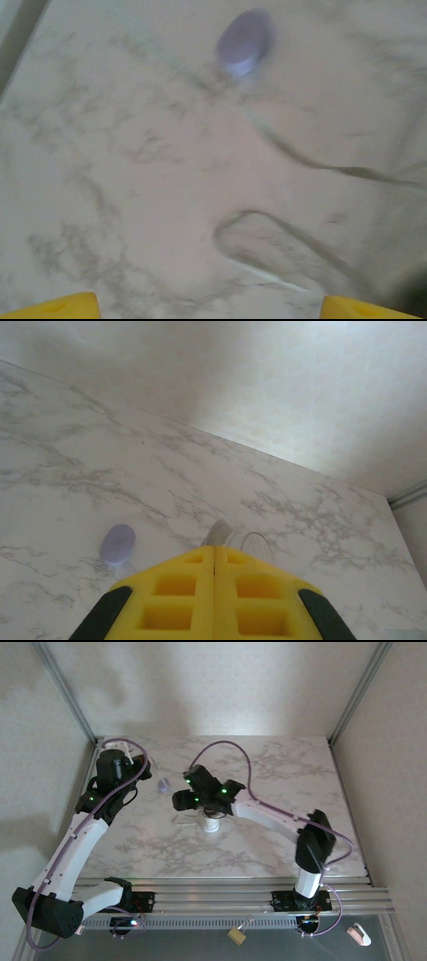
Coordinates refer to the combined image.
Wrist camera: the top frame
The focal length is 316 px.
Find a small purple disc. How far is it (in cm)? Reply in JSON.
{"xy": [243, 40], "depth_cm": 28.5}
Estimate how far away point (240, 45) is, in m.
0.285
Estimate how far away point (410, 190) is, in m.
0.194
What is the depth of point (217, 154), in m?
0.301
